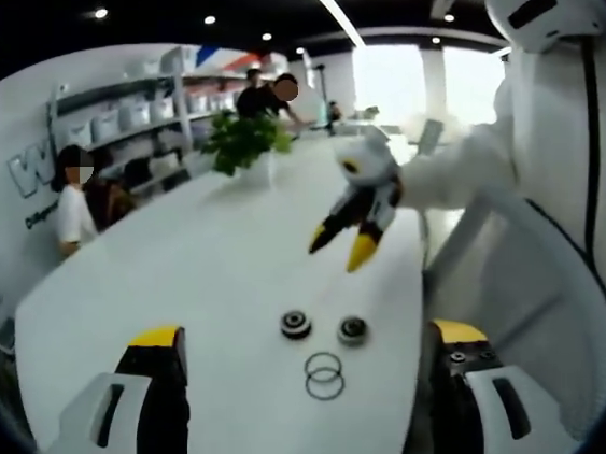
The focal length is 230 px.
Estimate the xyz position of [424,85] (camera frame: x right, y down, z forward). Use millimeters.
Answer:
(2581, -2970, 3654)

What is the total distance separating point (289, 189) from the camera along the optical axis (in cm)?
80.4

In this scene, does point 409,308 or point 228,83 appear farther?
point 228,83

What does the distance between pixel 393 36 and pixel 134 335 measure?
5694 mm

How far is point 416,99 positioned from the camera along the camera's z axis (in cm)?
388.8

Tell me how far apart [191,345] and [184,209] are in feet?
2.12

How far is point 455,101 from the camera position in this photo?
348.1 centimetres

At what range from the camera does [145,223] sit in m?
0.74

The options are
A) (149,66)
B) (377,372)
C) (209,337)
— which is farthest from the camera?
(149,66)

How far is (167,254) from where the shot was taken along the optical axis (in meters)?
0.52

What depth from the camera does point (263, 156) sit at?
85.8cm

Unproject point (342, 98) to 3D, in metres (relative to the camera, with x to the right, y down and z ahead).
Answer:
(0.906, -2.902, 4.542)

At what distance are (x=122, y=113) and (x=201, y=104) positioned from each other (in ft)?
3.60

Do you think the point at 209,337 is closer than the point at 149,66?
Yes

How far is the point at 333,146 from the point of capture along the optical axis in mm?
1458

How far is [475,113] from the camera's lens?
132.03 inches

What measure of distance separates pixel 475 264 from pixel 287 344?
27.5 centimetres

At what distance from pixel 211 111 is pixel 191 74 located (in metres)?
0.61

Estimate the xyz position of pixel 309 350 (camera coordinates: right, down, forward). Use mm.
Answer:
(8, 158, 264)

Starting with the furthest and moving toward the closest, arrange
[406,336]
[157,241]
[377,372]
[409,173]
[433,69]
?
[433,69], [157,241], [409,173], [406,336], [377,372]

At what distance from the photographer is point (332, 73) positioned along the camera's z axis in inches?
171.16

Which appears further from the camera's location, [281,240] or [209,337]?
[281,240]

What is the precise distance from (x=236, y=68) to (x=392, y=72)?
319.8 cm
